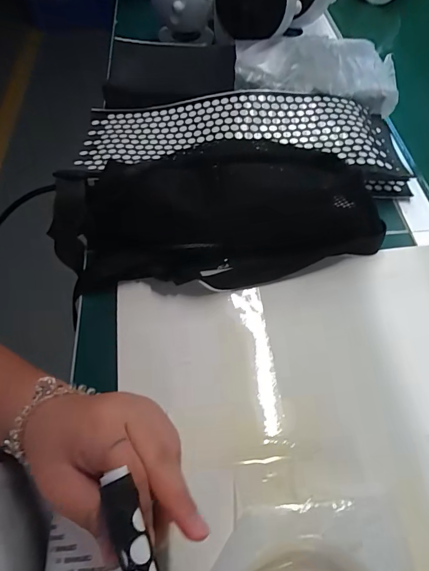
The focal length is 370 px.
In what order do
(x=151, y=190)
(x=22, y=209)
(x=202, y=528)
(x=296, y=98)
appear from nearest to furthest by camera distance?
(x=202, y=528), (x=151, y=190), (x=22, y=209), (x=296, y=98)

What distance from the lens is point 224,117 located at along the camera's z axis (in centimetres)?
44.1

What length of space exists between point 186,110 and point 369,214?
267mm

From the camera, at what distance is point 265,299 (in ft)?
1.15

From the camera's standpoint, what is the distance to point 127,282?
0.35 m

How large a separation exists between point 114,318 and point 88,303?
2.8 centimetres

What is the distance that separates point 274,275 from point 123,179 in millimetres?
163

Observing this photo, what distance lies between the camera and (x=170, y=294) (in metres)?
0.35

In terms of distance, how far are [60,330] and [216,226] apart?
25.8 centimetres

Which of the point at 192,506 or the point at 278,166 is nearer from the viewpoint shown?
the point at 192,506

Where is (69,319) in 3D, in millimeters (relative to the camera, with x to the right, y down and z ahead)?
(-181, 42, 469)

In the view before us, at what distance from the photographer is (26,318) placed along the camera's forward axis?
45.6 cm

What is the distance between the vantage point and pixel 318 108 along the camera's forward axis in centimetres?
43.8

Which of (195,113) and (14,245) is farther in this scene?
(195,113)

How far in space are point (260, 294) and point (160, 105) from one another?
0.29m

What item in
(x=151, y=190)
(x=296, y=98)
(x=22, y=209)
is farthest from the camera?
(x=296, y=98)

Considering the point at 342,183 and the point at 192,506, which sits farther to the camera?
the point at 342,183

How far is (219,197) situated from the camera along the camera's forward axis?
0.33 meters

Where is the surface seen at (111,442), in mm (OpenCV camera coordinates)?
(-53, 82, 194)

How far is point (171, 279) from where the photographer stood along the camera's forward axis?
339 mm

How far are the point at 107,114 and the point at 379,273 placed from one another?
0.39m

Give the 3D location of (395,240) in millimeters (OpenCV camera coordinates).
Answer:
(198, -49, 389)

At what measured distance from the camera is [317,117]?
1.422ft
